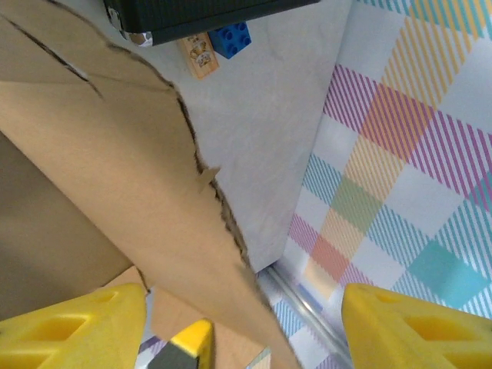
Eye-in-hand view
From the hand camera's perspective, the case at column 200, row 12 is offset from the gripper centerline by 9.1 centimeters up.
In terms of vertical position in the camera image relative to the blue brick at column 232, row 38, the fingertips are further down.
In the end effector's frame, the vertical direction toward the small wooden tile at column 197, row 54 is up.
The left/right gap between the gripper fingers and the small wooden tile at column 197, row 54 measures 4.5 centimeters to the left.
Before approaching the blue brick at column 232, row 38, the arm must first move 0.9 centimeters to the left and 7.2 centimeters up.
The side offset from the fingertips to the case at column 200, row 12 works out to 3.2 centimeters to the left.
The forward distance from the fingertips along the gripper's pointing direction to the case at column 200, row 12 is 19.8 centimeters.
